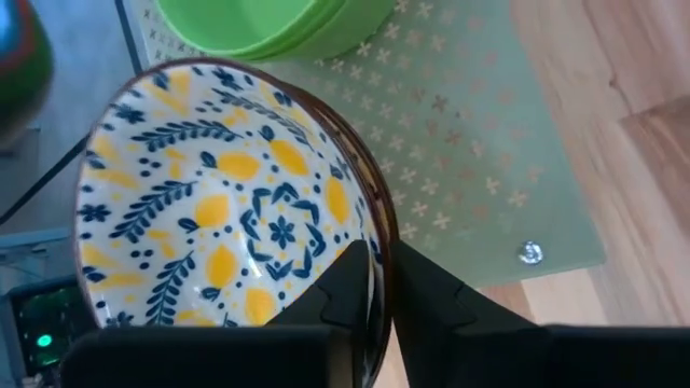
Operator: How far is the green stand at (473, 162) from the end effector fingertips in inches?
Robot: 2.5
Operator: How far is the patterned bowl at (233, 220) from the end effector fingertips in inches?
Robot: 2.9
